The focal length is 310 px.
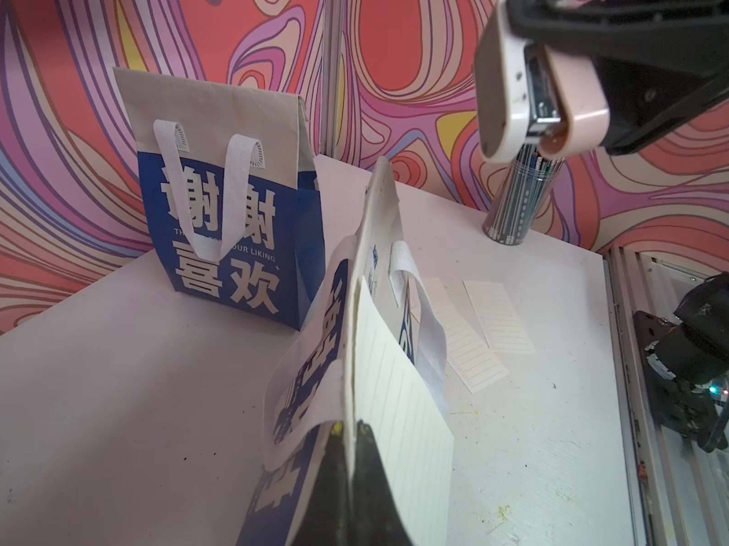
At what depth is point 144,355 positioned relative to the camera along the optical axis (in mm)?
366

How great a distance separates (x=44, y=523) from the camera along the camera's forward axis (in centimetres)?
24.9

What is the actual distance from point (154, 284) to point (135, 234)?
0.106 meters

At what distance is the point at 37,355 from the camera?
0.344 m

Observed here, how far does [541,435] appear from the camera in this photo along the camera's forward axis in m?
0.371

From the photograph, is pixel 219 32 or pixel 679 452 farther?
pixel 219 32

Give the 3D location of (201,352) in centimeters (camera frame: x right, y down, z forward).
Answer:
(-20.9, 9.5, 38.0)

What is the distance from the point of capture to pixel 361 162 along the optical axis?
0.868 m

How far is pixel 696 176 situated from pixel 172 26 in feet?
2.967

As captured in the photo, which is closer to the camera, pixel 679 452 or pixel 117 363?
pixel 117 363

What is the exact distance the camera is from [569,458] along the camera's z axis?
35.7 cm

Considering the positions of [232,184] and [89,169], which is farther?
[89,169]

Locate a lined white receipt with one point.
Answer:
(399, 402)

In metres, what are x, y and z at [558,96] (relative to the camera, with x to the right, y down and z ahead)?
(0.076, -0.065, 0.124)

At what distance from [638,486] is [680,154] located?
538mm

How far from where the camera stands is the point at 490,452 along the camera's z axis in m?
0.347

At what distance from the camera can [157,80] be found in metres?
0.274

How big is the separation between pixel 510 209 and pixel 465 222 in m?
0.100

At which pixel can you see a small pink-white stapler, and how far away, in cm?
(522,94), 12.1 cm
